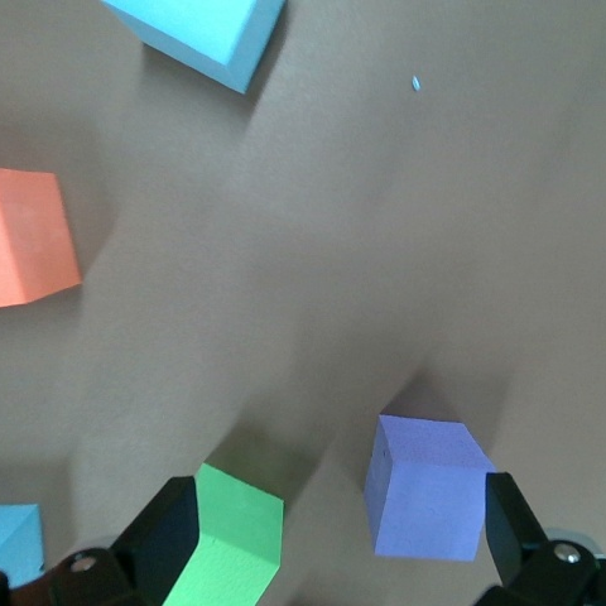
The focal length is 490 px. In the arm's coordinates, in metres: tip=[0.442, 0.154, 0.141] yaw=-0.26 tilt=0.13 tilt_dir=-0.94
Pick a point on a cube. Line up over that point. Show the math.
Cube: pixel (22, 259)
Where the gripper would land: (330, 354)
Error right in the picture ~ -0.143 m
Error up in the picture ~ 0.068 m
Picture right, in the arm's axes = (cos(yaw), sin(yaw)) = (cos(-0.26), sin(-0.26)) = (0.966, -0.257)
Picture up, in the arm's axes = (-sin(yaw), cos(yaw)) = (0.257, 0.966)
Move = error right * picture right + error up * picture up = -0.143 * (0.966, -0.257) + 0.068 * (0.257, 0.966) = (-0.121, 0.102) m
Goal = tip + move = (0.442, 0.154) + (-0.121, 0.102) = (0.321, 0.256) m
Length of the move = sqrt((-0.121)**2 + 0.102**2) = 0.158 m
Already lined up (within 0.02 m)? 0.158 >= 0.02, so no
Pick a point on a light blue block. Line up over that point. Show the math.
Light blue block: pixel (217, 37)
Where the gripper would land: (330, 354)
Error right in the picture ~ -0.046 m
Error up in the picture ~ 0.164 m
Picture right, in the arm's axes = (cos(yaw), sin(yaw)) = (cos(-0.26), sin(-0.26)) = (0.966, -0.257)
Picture up, in the arm's axes = (-sin(yaw), cos(yaw)) = (0.257, 0.966)
Move = error right * picture right + error up * picture up = -0.046 * (0.966, -0.257) + 0.164 * (0.257, 0.966) = (-0.002, 0.170) m
Goal = tip + move = (0.442, 0.154) + (-0.002, 0.170) = (0.440, 0.324) m
Length of the move = sqrt((-0.002)**2 + 0.170**2) = 0.170 m
Already lined up (within 0.02 m)? 0.170 >= 0.02, so no
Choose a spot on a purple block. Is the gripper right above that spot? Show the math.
Purple block: pixel (426, 480)
Where the gripper would land: (330, 354)
Error right in the picture ~ 0.049 m
Error up in the picture ~ -0.055 m
Picture right, in the arm's axes = (cos(yaw), sin(yaw)) = (cos(-0.26), sin(-0.26)) = (0.966, -0.257)
Picture up, in the arm's axes = (-sin(yaw), cos(yaw)) = (0.257, 0.966)
Move = error right * picture right + error up * picture up = 0.049 * (0.966, -0.257) + (-0.055) * (0.257, 0.966) = (0.033, -0.066) m
Goal = tip + move = (0.442, 0.154) + (0.033, -0.066) = (0.475, 0.088) m
Length of the move = sqrt(0.033**2 + (-0.066)**2) = 0.074 m
Lined up (within 0.02 m)? 0.074 >= 0.02, so no
